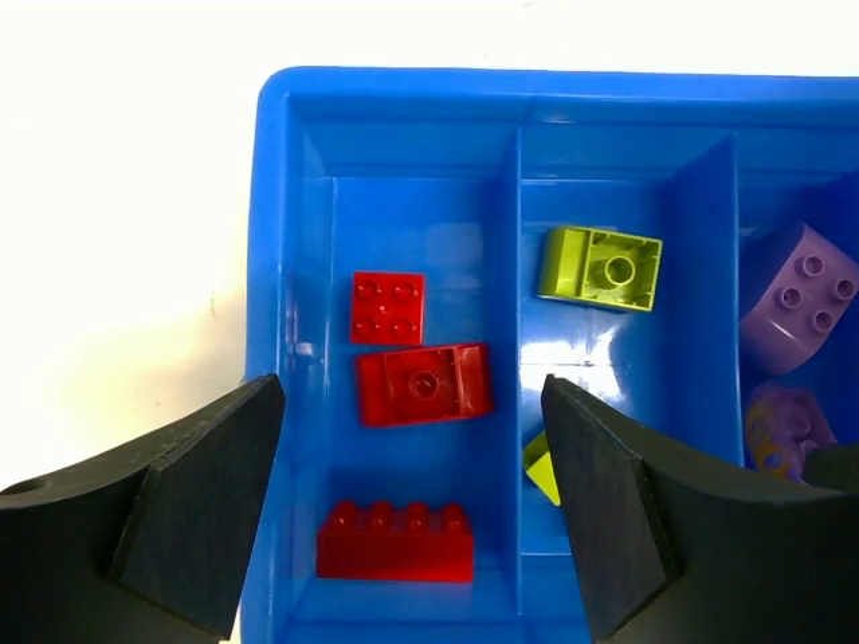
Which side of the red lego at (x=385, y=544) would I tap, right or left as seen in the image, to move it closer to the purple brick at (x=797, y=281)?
left
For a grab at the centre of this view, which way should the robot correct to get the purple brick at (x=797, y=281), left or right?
right
